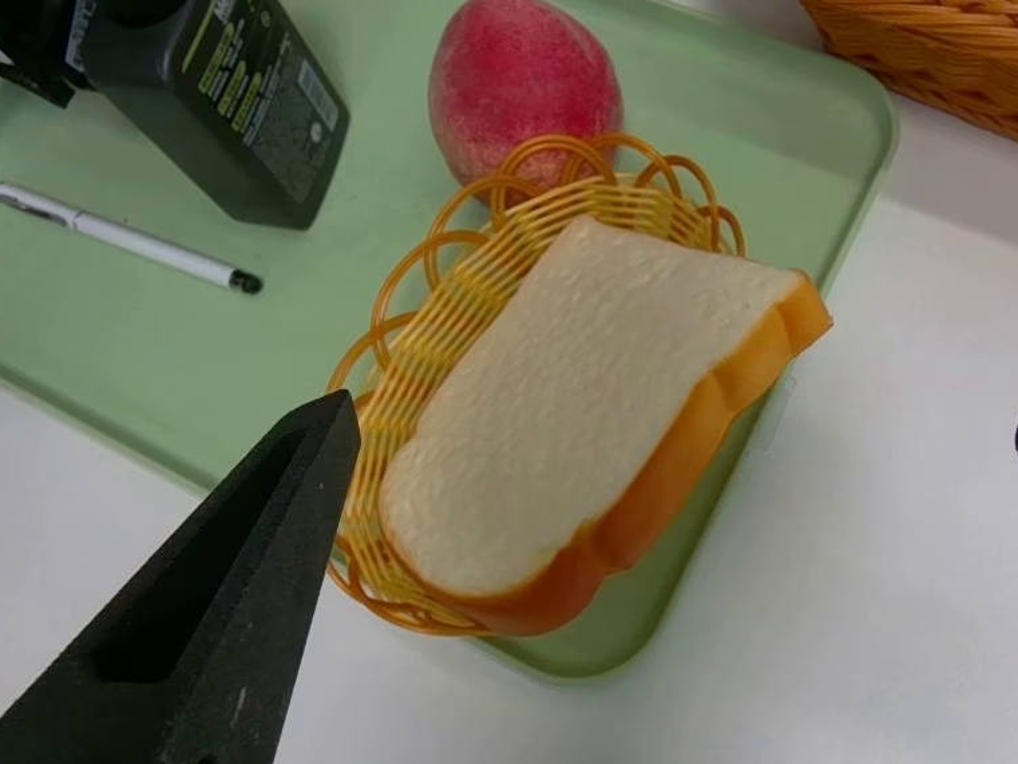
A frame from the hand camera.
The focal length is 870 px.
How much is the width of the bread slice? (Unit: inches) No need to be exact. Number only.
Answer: 5
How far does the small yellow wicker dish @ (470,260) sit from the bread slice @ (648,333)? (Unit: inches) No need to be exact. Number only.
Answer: 3
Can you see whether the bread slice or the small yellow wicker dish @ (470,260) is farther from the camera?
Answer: small yellow wicker dish
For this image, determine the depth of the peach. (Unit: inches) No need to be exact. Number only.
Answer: 12
